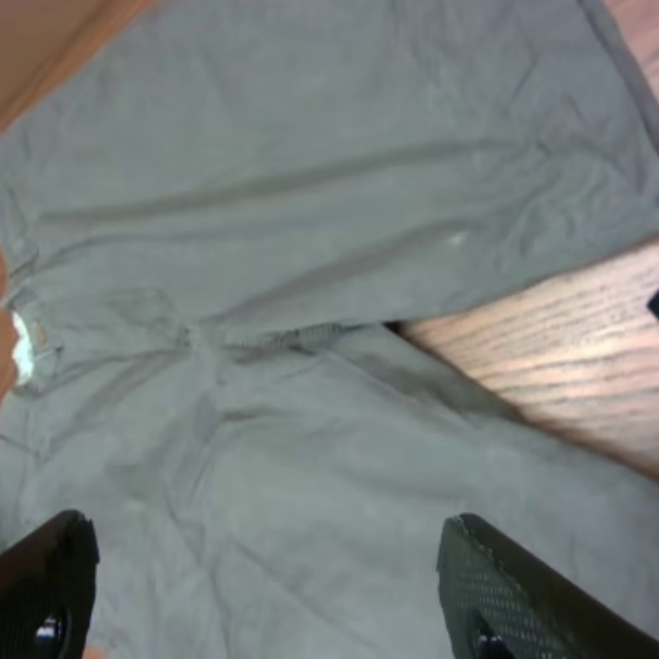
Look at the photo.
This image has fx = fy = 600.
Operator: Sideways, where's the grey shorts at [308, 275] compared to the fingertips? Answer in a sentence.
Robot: Relative to the jaws, the side-to-side position of the grey shorts at [308, 275] is 0.025 m to the right.
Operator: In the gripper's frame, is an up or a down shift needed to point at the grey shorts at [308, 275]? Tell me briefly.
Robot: Go down.
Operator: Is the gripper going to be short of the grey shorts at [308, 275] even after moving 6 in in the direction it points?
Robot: Yes
